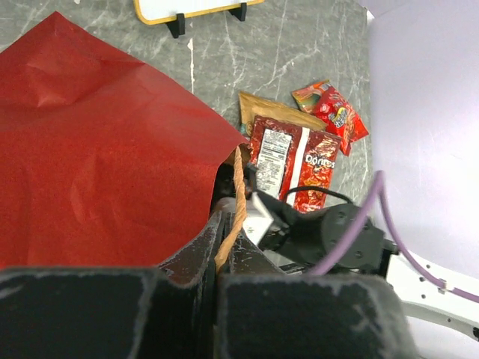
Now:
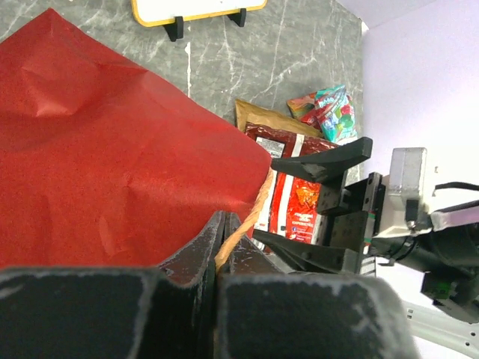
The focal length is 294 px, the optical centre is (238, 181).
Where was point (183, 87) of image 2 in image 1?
[187, 82]
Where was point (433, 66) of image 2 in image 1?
[441, 52]
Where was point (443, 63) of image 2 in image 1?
[451, 48]
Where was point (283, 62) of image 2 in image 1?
[286, 54]
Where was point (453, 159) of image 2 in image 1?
[462, 146]
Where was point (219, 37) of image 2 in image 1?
[221, 32]
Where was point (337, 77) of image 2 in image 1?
[342, 67]
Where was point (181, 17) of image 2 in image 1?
[182, 14]
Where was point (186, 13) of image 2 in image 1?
[187, 9]
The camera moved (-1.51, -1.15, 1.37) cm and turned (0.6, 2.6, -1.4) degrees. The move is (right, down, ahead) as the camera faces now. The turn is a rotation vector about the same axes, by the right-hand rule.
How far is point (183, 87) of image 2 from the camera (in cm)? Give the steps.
In image 1: (187, 82)
Lens distortion: small
With the camera's turn undone = (187, 82) rotated by (-0.6, -2.6, 1.4) degrees = (176, 83)
Disparity in x = 176 - 183 = -7 px, too small to triangulate
Depth by eye ≈ 48.5 cm
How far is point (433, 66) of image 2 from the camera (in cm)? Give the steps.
In image 1: (441, 52)
Lens distortion: small
With the camera's turn undone = (441, 52) rotated by (-0.6, -2.6, 1.4) degrees = (424, 64)
Disparity in x = 424 - 433 = -9 px, too small to triangulate
Depth by eye ≈ 77.9 cm
